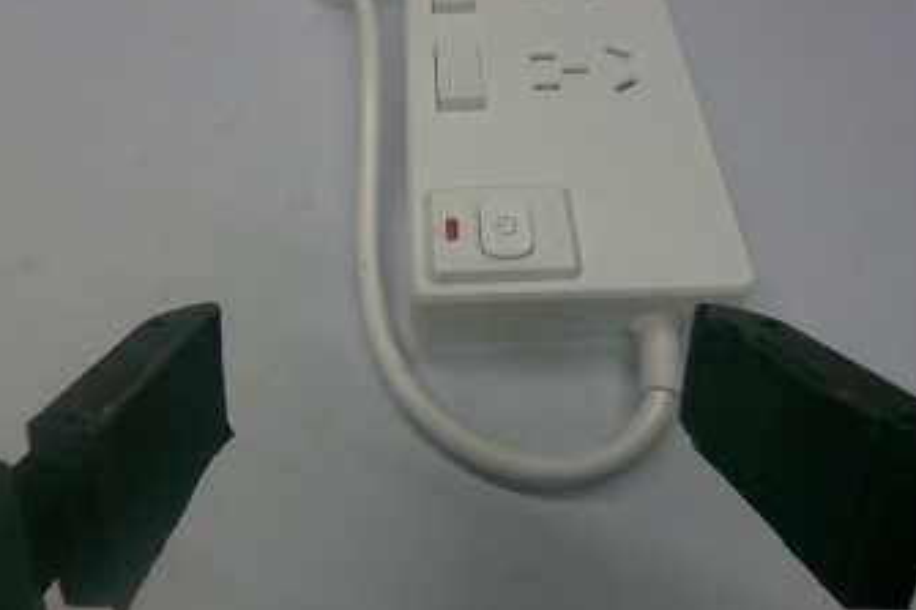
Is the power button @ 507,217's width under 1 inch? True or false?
true

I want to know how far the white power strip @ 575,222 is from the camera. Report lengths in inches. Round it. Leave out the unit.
6

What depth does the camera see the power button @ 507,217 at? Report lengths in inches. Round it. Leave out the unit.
6

